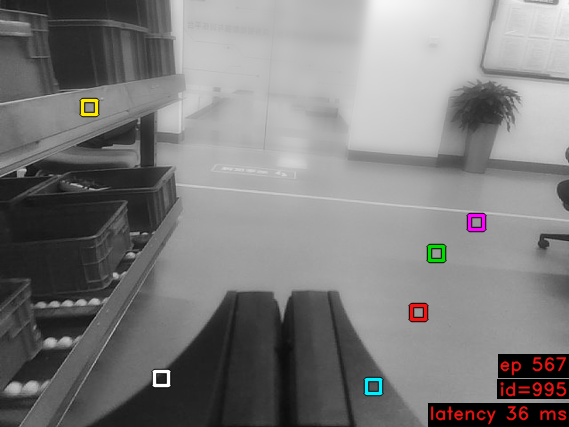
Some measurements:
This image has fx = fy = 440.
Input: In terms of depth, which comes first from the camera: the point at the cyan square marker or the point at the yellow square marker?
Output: Going with the point at the cyan square marker.
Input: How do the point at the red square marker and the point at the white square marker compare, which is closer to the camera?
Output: The point at the white square marker is nearer the lens.
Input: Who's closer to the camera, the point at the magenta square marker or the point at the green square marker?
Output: It's the point at the green square marker.
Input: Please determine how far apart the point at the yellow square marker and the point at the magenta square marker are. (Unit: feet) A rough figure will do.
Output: Looks like 9 feet.
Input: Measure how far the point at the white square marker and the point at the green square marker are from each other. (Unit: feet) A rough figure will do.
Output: roughly 9 feet
